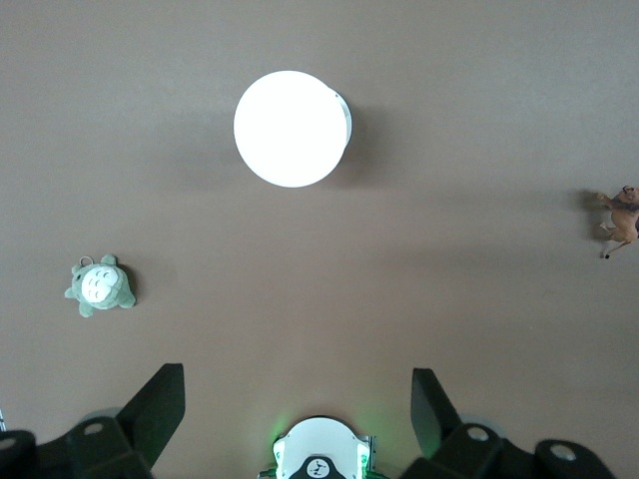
**By what amount is the spot at pixel column 576, row 406 deeper than the spot at pixel column 232, row 110? Answer in millimetres.**
105

**Which is closer: the spot at pixel column 430, row 444, the spot at pixel column 128, row 193?**
spot at pixel column 430, row 444

**Point to the lion statue.**
column 621, row 215

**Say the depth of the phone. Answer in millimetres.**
not in this picture

